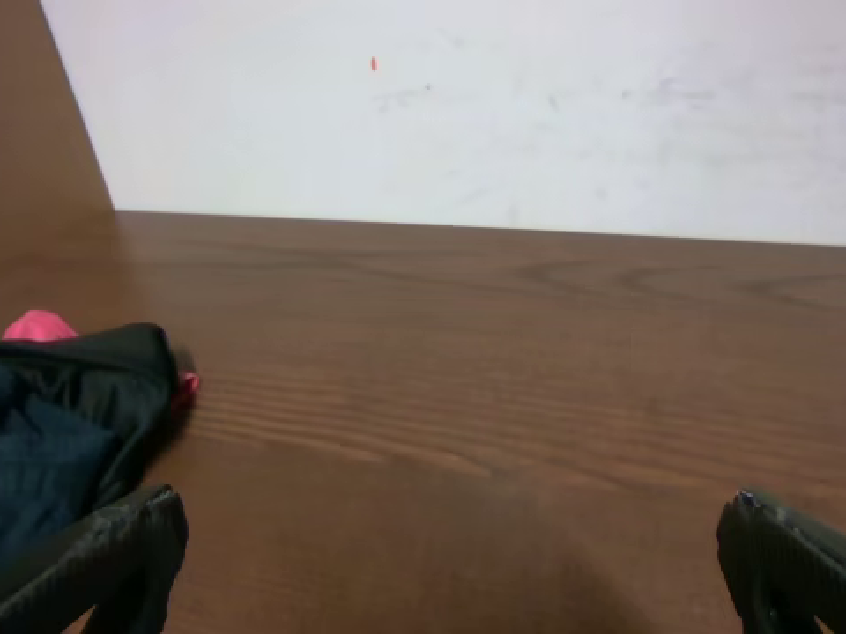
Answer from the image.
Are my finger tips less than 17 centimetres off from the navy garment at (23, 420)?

no

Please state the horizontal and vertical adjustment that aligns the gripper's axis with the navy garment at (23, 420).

24.6 centimetres left; 12.2 centimetres down

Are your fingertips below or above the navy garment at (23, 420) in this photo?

below

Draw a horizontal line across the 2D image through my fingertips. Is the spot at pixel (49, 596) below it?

yes

